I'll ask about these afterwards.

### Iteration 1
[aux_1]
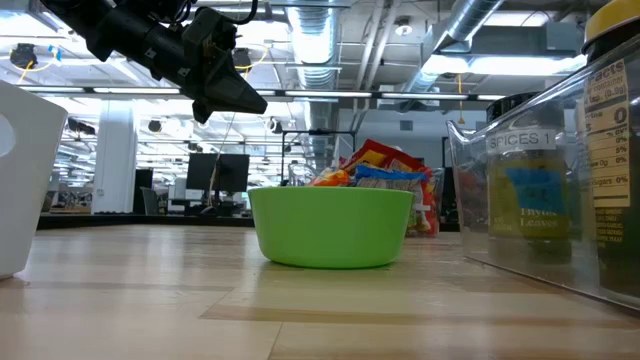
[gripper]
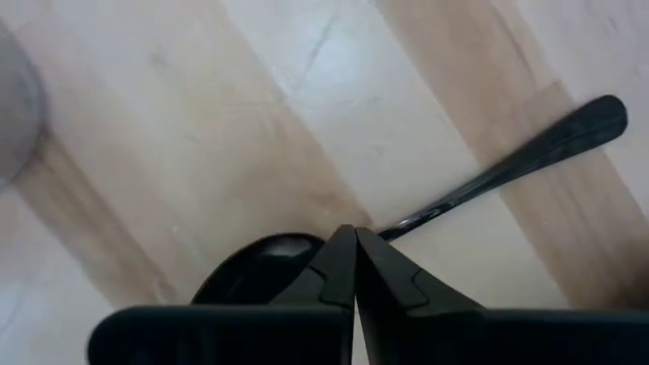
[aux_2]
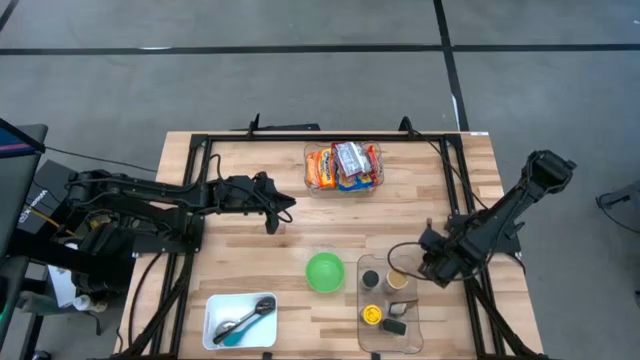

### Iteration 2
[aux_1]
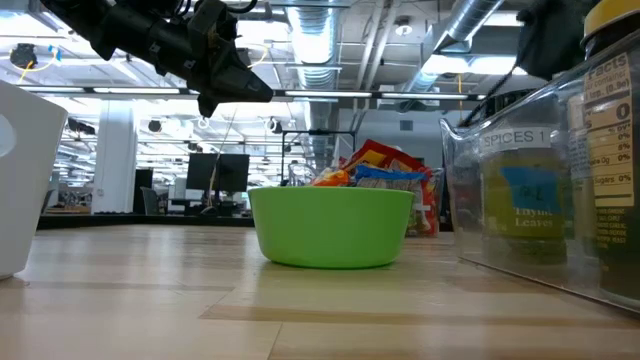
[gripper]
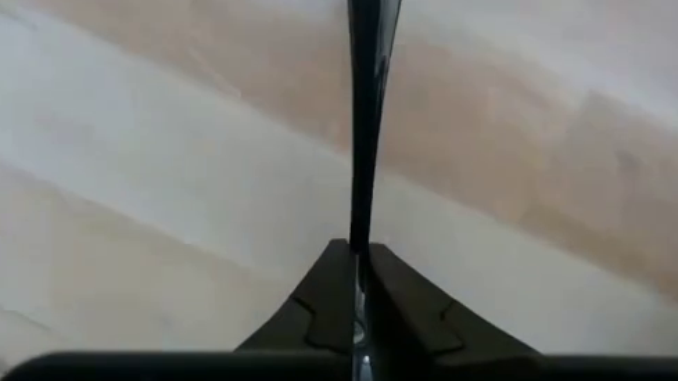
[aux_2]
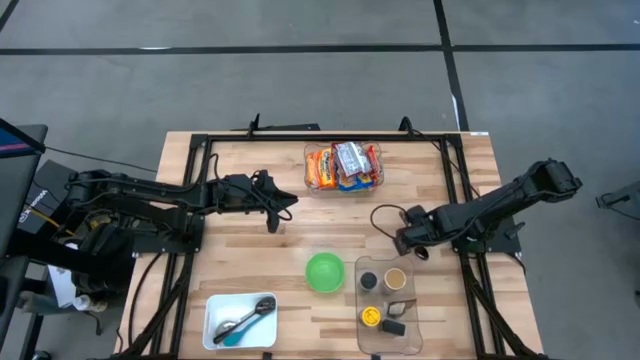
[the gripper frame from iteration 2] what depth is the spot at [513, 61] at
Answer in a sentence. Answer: The depth of the spot at [513, 61] is 12.6 cm.
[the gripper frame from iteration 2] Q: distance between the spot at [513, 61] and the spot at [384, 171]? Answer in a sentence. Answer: The spot at [513, 61] and the spot at [384, 171] are 4.6 cm apart.
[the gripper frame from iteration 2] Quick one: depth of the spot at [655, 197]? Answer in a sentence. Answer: Judging by eye, the spot at [655, 197] is 13.5 cm from the camera.
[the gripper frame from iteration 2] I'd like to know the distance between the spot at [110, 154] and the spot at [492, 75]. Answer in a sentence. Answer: The distance of the spot at [110, 154] from the spot at [492, 75] is about 11.1 cm.
